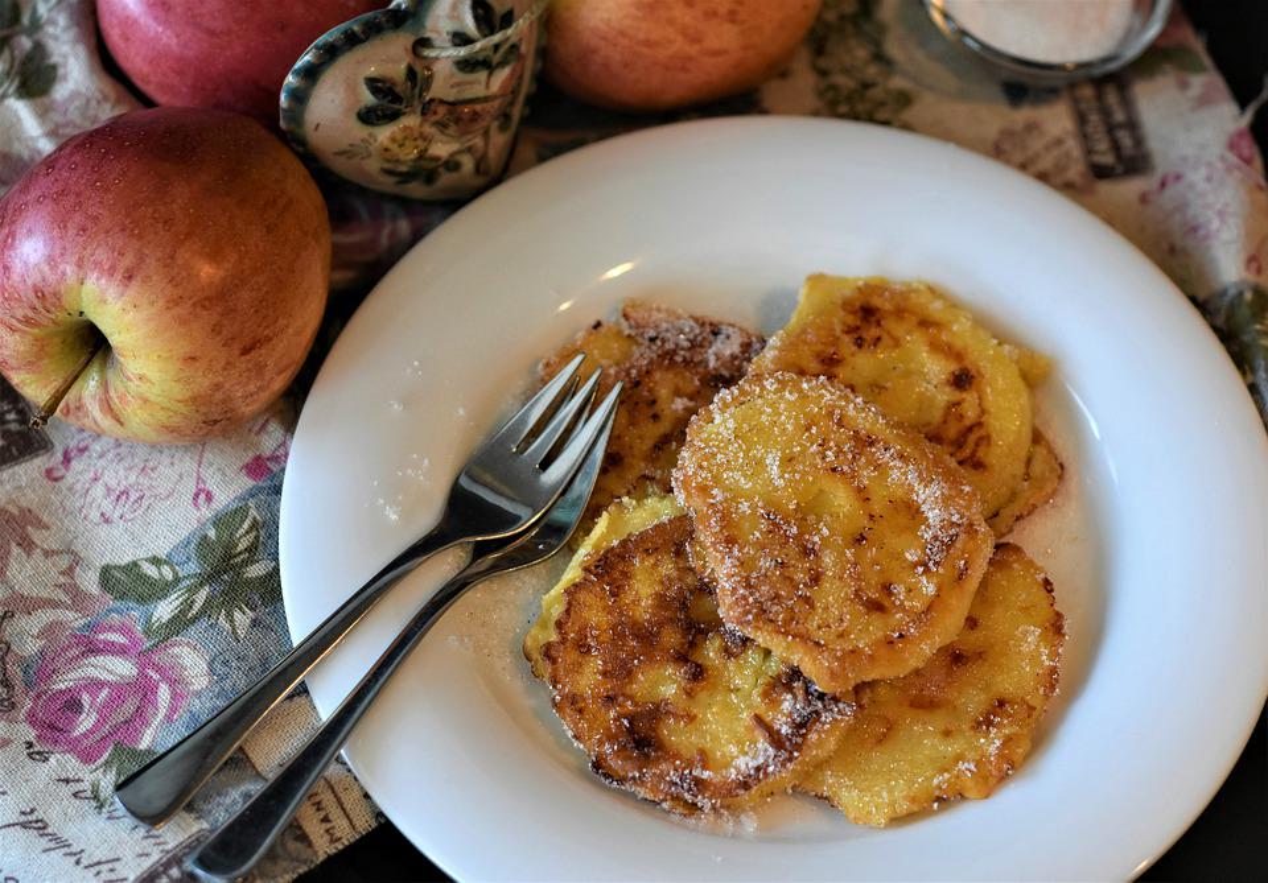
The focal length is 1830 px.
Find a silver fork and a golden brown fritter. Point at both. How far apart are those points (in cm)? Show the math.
Silver fork: pixel (468, 515), depth ≈ 44.6 cm
Golden brown fritter: pixel (830, 529), depth ≈ 42.2 cm
Gap across the image ≈ 8.6 cm
Depth gap = 44.6 − 42.2 = 2.4 cm
Straight-line distance = √(gap across the image² + depth gap²) = √(8.6² + 2.4²) = 8.9 cm
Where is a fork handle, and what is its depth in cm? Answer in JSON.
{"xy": [260, 697], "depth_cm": 41.2}
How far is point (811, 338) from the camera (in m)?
0.458
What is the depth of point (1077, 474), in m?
0.463
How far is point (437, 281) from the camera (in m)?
0.475
